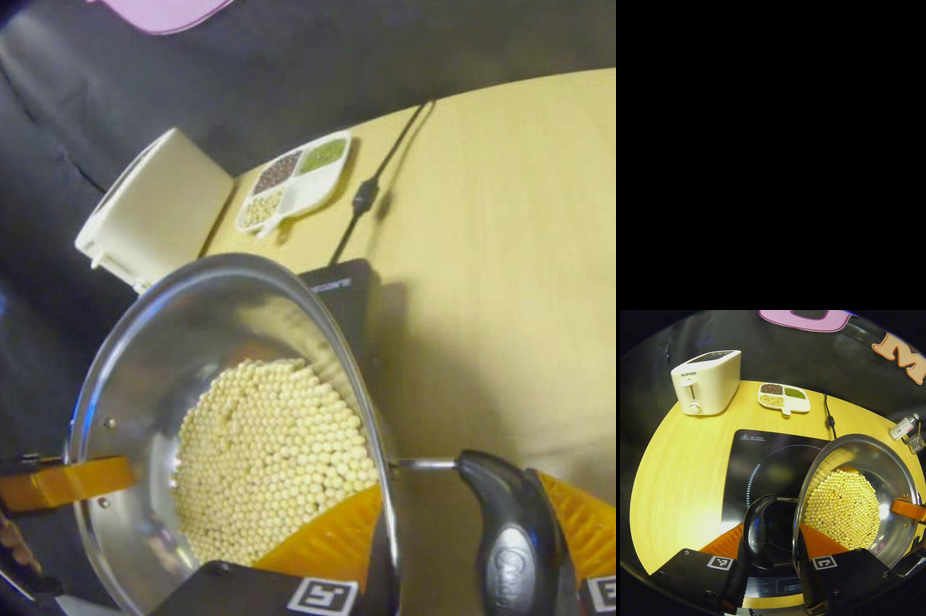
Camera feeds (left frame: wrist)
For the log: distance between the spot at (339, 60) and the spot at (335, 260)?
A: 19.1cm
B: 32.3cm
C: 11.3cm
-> B: 32.3cm
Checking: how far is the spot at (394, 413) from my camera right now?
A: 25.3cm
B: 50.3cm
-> A: 25.3cm
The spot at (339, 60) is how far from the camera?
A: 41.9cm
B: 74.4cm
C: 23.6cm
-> A: 41.9cm
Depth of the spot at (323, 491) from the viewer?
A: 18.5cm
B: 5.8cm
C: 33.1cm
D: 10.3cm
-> A: 18.5cm
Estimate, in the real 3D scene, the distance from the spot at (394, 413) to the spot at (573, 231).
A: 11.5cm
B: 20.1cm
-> B: 20.1cm
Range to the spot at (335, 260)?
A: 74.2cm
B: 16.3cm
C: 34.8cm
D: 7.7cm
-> C: 34.8cm
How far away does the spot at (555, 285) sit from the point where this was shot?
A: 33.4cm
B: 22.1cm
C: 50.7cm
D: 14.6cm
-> B: 22.1cm
